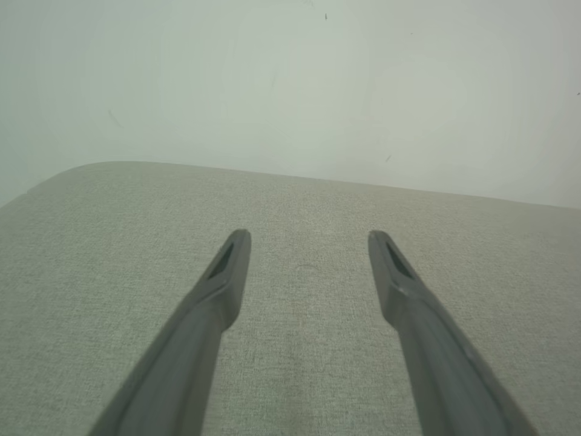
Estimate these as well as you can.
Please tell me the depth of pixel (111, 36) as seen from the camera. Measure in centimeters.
In this image, the depth of pixel (111, 36) is roughly 54 centimeters.
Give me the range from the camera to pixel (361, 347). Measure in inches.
Pixel (361, 347) lies at roughly 8 inches from the camera.
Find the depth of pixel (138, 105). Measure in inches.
The distance from the camera to pixel (138, 105) is 24 inches.
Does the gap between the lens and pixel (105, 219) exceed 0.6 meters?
No
